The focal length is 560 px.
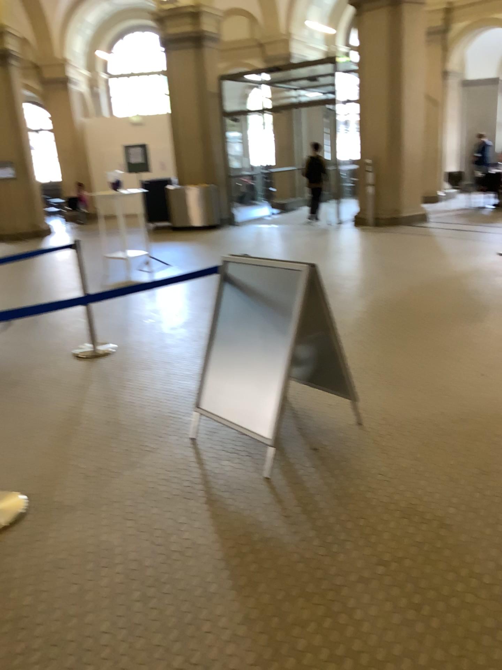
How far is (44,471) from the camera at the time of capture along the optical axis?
9.61 ft

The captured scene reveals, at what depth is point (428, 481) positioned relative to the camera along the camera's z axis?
2.58 m

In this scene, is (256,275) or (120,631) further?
(256,275)

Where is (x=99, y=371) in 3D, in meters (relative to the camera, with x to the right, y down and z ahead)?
(-1.18, 0.30, 4.28)

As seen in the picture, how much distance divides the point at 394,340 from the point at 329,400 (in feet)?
4.10

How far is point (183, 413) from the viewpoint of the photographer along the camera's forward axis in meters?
3.48

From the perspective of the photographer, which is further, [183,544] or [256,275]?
[256,275]

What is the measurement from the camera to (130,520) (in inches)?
96.7

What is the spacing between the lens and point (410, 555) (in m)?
2.13

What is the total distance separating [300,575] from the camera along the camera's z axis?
2.07 meters

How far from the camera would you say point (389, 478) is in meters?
2.63

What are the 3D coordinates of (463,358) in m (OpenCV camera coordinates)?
(1.51, 0.18, 4.00)

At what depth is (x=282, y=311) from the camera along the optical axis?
2.71m

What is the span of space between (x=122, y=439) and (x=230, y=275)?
1133mm

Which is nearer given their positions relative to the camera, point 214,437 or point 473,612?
point 473,612

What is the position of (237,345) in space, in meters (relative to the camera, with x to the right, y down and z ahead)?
(-0.07, 0.07, 2.94)

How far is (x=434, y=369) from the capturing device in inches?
152

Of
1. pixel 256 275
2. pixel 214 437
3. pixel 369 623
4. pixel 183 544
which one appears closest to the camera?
pixel 369 623

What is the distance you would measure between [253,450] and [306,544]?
0.80 m

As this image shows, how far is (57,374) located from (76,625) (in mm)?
2622

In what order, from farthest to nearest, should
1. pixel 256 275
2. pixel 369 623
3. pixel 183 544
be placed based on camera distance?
pixel 256 275, pixel 183 544, pixel 369 623

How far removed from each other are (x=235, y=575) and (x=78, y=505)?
0.91 metres

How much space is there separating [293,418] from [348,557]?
1223 mm
